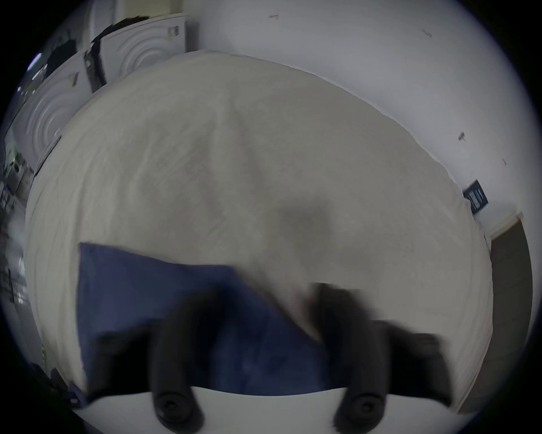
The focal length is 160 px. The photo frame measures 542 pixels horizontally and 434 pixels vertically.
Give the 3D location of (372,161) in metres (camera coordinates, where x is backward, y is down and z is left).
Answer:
(-0.187, -0.079, -0.141)

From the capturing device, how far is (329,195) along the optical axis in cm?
15.2

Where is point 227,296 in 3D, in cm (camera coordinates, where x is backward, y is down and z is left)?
(-10.7, 5.9, 3.3)

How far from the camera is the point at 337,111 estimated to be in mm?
241

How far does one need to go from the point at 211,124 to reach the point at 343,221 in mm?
205

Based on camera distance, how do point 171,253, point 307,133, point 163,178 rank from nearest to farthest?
point 171,253 < point 163,178 < point 307,133

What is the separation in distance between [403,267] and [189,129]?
0.312 meters

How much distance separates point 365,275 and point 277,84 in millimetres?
379

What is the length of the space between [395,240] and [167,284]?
223mm

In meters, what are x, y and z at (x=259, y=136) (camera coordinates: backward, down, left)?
(-0.180, -0.099, 0.015)

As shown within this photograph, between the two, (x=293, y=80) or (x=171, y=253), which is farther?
(x=293, y=80)

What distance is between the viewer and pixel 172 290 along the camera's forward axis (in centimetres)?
10.3

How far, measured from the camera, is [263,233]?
130 mm

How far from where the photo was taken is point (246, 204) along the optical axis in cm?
14.0

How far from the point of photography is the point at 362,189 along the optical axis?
16.1 centimetres

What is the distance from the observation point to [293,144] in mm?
179

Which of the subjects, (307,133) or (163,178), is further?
(307,133)

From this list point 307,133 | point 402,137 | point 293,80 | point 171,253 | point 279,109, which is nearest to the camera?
point 171,253

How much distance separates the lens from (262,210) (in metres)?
0.138

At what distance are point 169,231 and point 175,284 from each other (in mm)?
46

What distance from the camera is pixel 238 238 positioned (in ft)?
0.416

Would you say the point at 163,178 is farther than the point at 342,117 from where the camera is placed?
No

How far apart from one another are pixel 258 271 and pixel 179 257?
0.066 metres
